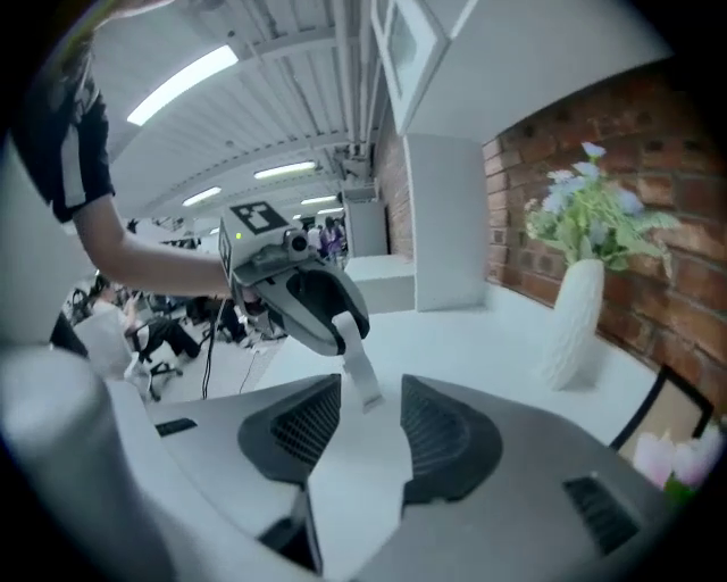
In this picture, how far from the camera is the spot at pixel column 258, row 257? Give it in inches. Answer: About 6.0 in.
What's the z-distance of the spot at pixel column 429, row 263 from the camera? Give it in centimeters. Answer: That's 45.6 cm.
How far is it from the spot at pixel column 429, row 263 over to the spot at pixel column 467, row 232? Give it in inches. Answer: It's about 5.6 in.
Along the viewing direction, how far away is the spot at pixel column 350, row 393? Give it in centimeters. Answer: Approximately 24.4 cm.
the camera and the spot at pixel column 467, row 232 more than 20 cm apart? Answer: yes
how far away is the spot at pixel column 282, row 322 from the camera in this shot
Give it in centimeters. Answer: Somewhere near 14.2 cm.
